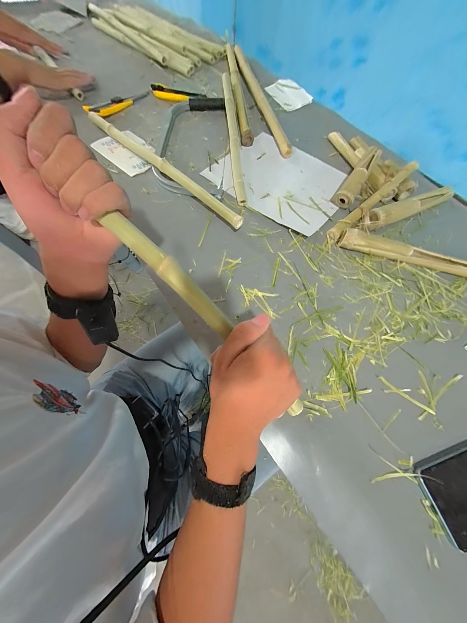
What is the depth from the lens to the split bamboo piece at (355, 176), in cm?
43.0
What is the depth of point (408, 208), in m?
0.40
